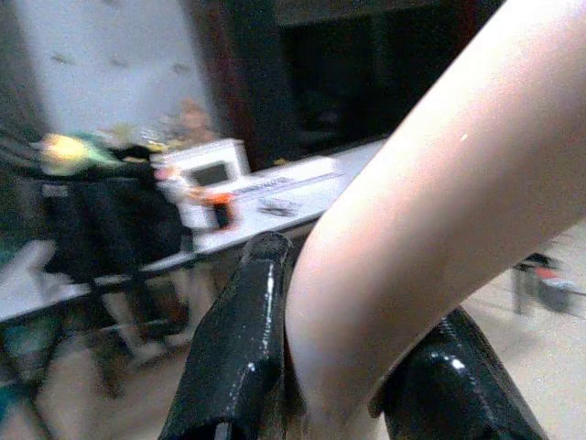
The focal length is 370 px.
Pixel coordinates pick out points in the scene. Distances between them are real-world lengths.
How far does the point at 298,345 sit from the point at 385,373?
0.57 inches

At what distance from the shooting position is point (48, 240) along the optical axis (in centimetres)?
74.1

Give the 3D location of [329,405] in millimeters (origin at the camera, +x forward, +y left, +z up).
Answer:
(62, -6, -31)

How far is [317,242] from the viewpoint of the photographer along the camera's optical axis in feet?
0.198

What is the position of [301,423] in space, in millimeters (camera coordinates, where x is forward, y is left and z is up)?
(66, -2, -37)

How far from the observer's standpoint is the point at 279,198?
104.1 cm

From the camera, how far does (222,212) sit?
0.874 m

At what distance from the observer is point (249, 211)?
0.984 metres

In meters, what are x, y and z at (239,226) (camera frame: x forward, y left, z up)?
(0.903, 0.130, -0.026)

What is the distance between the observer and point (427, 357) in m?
0.058

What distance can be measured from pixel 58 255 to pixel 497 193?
84.4 centimetres

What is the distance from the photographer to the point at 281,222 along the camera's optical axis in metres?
0.889

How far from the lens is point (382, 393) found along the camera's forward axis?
0.066m

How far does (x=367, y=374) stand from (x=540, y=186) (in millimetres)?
39

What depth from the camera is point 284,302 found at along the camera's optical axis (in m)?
0.064

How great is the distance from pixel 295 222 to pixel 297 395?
0.812 m
